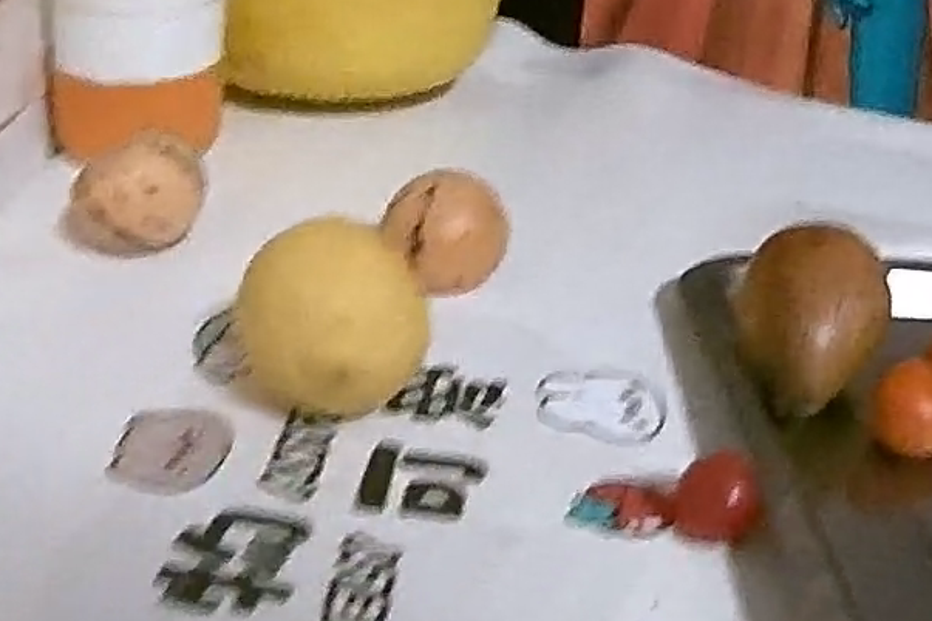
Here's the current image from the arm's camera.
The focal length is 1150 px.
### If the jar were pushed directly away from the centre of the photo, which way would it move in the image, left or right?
Left

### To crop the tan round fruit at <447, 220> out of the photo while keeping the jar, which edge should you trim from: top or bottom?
Bottom

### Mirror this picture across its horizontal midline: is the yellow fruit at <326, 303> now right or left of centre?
Left

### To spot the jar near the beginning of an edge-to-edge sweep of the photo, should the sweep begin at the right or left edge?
Left

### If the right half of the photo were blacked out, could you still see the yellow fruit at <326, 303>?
Yes

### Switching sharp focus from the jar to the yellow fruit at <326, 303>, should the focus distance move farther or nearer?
Nearer

